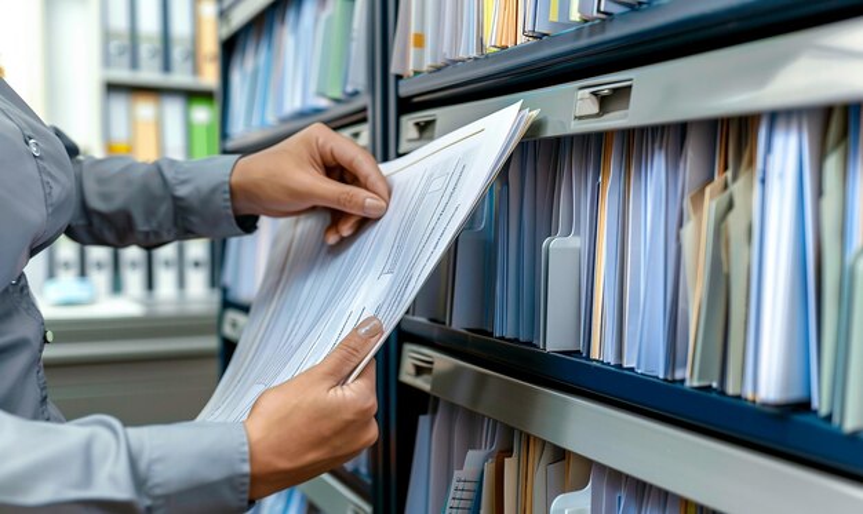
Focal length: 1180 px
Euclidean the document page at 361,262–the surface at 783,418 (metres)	0.34
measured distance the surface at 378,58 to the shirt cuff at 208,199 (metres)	0.20
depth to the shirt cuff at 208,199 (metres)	1.06
